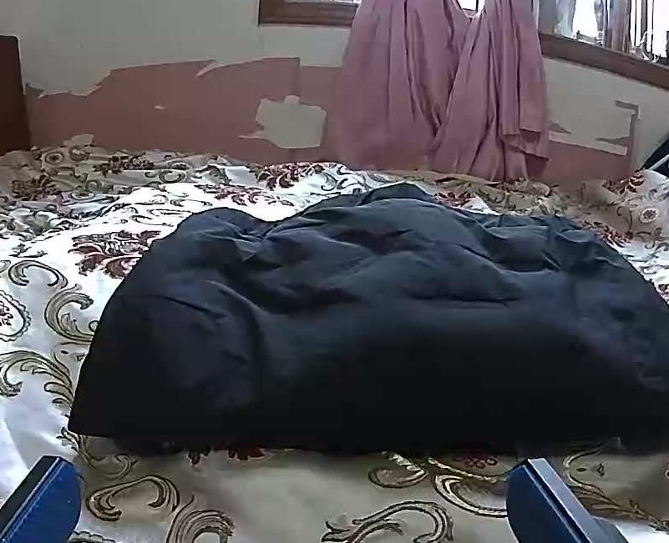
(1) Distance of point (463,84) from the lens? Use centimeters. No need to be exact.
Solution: 142 cm
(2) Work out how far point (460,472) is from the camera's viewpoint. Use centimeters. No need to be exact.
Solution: 32 cm
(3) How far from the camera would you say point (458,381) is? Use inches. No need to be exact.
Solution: 13 in
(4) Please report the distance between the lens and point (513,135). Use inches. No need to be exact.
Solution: 56 in
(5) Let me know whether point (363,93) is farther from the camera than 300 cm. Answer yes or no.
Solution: no
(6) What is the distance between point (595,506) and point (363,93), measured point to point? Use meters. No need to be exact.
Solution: 1.36 m
